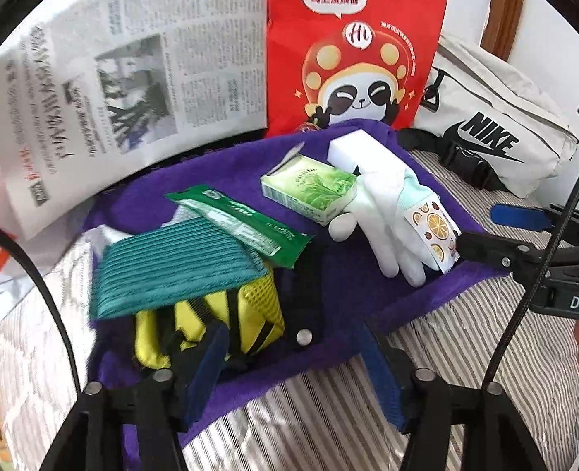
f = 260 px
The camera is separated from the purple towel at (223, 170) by 24 centimetres.
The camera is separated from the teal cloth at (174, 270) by 14 centimetres.
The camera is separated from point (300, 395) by 15 centimetres.
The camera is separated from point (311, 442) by 13 centimetres.
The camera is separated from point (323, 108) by 26 centimetres.
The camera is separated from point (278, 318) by 16 centimetres.
